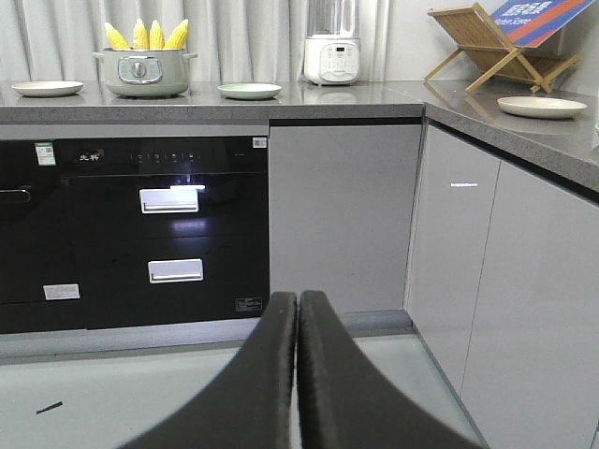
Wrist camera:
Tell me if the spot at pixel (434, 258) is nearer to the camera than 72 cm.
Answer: nope
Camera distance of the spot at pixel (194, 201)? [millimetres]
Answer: 1410
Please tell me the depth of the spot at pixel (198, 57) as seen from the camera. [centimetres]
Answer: 185.7
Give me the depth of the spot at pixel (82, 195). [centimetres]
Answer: 135.8
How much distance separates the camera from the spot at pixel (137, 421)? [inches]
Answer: 51.6
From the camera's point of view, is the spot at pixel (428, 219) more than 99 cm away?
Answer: yep
